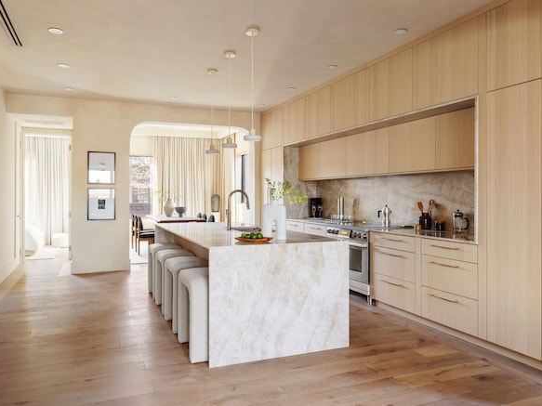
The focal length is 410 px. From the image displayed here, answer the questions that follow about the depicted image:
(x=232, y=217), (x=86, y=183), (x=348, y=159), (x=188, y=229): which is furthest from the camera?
(x=232, y=217)

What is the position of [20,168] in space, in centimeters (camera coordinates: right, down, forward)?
(-439, -60, 714)

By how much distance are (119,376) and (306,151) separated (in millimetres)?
4473

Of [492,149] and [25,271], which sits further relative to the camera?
[25,271]

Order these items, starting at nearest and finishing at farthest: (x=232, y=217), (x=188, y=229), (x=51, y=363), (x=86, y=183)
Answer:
(x=51, y=363) → (x=188, y=229) → (x=86, y=183) → (x=232, y=217)

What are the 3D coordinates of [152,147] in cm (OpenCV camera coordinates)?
(-296, -139, 1017)

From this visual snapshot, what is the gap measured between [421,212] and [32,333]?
4.01 meters

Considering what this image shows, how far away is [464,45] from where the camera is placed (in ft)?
11.2

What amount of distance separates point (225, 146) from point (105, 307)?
2173 mm

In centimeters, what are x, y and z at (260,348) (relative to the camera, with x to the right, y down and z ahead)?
(-7, 106, 299)

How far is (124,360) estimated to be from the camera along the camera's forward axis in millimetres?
2947

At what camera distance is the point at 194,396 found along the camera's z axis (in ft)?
7.99

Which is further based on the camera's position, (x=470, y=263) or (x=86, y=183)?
(x=86, y=183)

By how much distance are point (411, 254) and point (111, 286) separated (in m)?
3.75

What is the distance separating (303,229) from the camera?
594cm

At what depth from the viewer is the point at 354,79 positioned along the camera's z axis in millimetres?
4856

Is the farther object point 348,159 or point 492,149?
point 348,159

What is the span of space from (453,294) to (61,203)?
9188mm

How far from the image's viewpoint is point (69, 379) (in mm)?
2639

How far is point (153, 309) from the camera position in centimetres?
427

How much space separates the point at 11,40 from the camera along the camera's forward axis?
3.86 meters

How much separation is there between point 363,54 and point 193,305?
10.1 ft

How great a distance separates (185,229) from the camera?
415 cm
